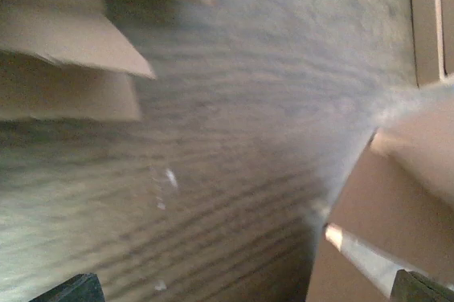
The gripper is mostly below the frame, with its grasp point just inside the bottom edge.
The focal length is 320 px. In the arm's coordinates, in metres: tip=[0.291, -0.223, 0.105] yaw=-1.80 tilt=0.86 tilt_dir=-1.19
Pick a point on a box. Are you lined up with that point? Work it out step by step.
Box: at (47, 82)
Where the gripper would land, going straight down: (119, 245)
Error right in the image ≈ -0.038 m
Error up in the image ≈ 0.072 m
Image right, in the arm's axes = (cos(yaw), sin(yaw)) = (cos(-1.80), sin(-1.80)) = (-0.227, -0.974)
Image up, in the arm's axes = (-sin(yaw), cos(yaw)) = (0.974, -0.227)
Move = error right * image right + error up * image up = -0.038 * (-0.227, -0.974) + 0.072 * (0.974, -0.227) = (0.079, 0.021) m
Goal = tip + move = (0.291, -0.223) + (0.079, 0.021) = (0.370, -0.202) m
Length of the move = sqrt(0.079^2 + 0.021^2) = 0.082 m
Lined up (within 0.02 m)? 0.082 >= 0.02, so no
